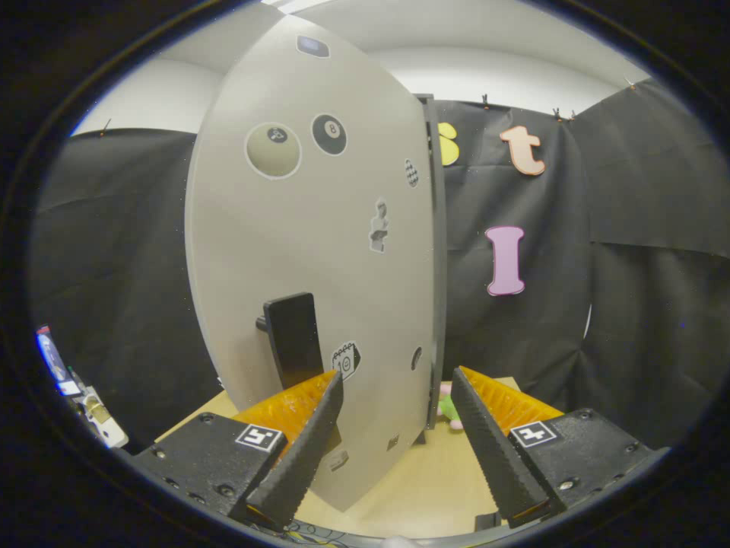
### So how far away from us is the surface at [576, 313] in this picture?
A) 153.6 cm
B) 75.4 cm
B

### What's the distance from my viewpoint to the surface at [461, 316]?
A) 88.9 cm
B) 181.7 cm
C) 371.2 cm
A

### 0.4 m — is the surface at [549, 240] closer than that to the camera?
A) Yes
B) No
B

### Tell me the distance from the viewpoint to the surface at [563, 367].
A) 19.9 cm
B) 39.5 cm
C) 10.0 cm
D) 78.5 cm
D

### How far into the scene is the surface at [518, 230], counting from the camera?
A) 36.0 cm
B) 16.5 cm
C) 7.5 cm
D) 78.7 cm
D

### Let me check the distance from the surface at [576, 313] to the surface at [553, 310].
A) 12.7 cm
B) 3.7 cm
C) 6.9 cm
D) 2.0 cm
A

